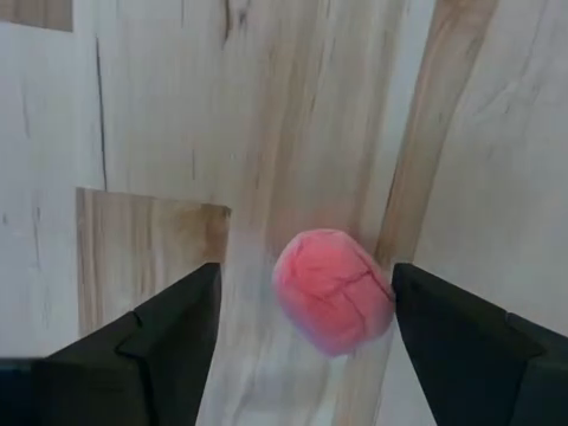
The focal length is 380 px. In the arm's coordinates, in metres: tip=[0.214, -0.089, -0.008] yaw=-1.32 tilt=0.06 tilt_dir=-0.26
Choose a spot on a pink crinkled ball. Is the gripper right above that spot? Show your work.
Pink crinkled ball: at (333, 291)
Going straight down, the gripper lands at: (315, 283)
Gap right in the picture ≈ 0.002 m
Gap up in the picture ≈ 0.005 m, ignoring height (the point only appears below the landing spot because of the viewpoint)
Picture right, in the arm's axes = (cos(yaw), sin(yaw)) = (cos(-1.32), sin(-1.32)) = (0.248, -0.969)
Picture up, in the arm's axes = (-sin(yaw), cos(yaw)) = (0.969, 0.248)
Move = gap right × picture right + gap up × picture up = 0.002 × (0.248, -0.969) + 0.005 × (0.969, 0.248) = (0.005, -0.001) m
Target = tip + move = (0.214, -0.089) + (0.005, -0.001) = (0.219, -0.090) m
Length of the move = √(0.005² + (-0.001)²) = 0.005 m
Lined up (within 0.02 m)? 0.005 < 0.02, so yes
